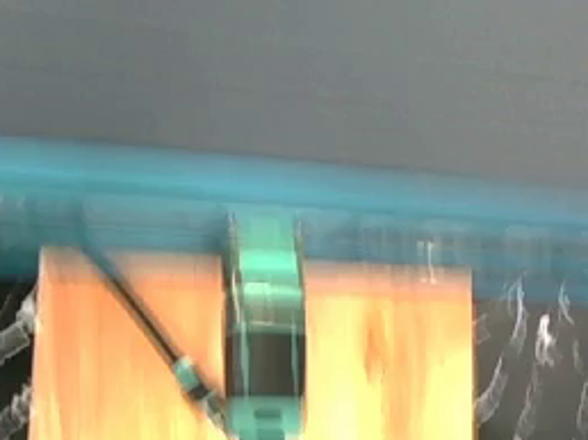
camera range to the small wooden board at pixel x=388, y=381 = 45 centimeters.
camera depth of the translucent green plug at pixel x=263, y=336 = 13 centimeters.
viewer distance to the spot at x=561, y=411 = 49 centimeters.
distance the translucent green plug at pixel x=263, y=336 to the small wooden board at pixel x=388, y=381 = 33 centimeters.
